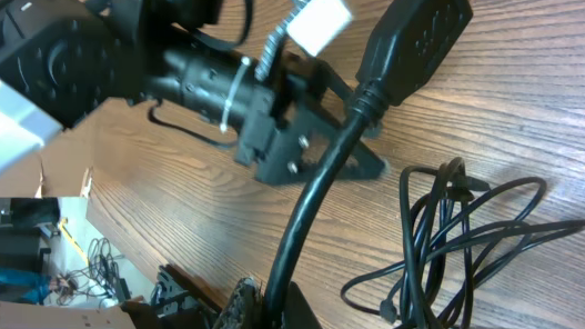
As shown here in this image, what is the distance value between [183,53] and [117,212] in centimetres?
66.0

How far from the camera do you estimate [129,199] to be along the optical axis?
76.4cm

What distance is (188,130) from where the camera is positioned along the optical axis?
622 mm

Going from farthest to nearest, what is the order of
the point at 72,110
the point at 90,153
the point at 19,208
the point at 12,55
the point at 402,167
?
the point at 19,208 → the point at 90,153 → the point at 402,167 → the point at 72,110 → the point at 12,55

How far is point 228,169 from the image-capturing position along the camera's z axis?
22.15 inches

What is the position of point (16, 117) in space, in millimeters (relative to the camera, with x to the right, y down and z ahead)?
(-160, -27, 200)

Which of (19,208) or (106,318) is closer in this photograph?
(106,318)

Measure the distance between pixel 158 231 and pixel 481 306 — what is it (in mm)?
555

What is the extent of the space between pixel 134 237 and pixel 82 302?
8.614ft

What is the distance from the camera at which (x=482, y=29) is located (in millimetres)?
343

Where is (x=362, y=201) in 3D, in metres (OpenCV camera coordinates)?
(0.079, 0.042, 0.413)

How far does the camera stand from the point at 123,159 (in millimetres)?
788

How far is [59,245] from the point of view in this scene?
3.17 metres

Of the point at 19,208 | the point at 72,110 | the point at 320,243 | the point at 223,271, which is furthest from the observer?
the point at 19,208

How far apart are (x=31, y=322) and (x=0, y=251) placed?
3.74m

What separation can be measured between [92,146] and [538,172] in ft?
3.06

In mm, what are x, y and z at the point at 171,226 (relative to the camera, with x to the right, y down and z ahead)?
(-223, 114, 655)

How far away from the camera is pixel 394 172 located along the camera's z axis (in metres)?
0.39

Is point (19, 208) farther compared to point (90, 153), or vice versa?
point (19, 208)

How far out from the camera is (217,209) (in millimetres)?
576

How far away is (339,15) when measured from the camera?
0.735 ft

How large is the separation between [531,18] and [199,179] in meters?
0.49

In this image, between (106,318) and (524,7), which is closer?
(524,7)
